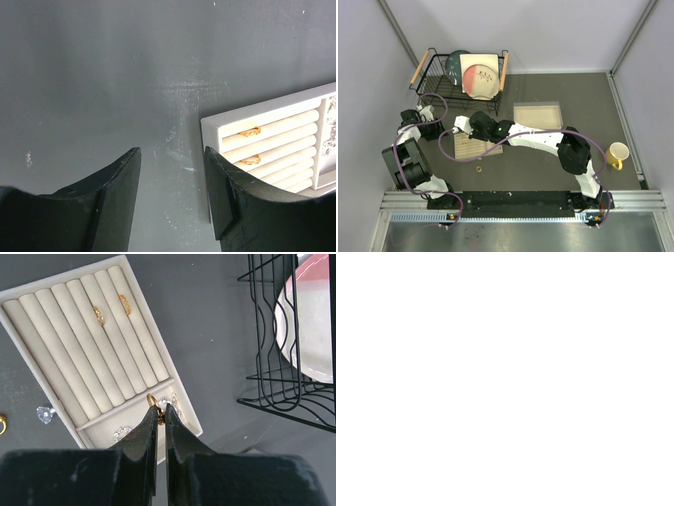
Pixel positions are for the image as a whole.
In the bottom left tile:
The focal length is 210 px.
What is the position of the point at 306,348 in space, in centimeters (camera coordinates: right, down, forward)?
(21.9, -5.3, 32.2)

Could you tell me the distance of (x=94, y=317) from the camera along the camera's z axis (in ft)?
0.717

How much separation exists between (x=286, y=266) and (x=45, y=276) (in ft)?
1.130

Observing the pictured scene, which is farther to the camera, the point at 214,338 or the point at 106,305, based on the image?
the point at 214,338

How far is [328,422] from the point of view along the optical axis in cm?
42.3

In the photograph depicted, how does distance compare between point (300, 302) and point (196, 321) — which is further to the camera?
point (300, 302)

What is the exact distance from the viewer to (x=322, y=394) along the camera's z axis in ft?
1.335

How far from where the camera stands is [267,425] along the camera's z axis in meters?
0.355

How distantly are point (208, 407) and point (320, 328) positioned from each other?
8.20 inches

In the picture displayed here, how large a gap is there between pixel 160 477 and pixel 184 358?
0.188 meters

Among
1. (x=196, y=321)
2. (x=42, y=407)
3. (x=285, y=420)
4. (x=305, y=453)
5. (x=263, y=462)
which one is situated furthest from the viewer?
(x=305, y=453)

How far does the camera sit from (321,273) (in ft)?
0.971

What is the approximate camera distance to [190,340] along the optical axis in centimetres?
28.2

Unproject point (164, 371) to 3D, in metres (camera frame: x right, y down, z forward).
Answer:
(-0.004, -0.012, 0.255)

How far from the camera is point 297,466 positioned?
0.033 m

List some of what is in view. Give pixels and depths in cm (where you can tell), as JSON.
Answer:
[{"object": "box", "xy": [63, 343], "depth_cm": 21.0}, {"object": "gold ring", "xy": [153, 401]}]

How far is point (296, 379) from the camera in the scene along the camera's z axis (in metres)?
0.362
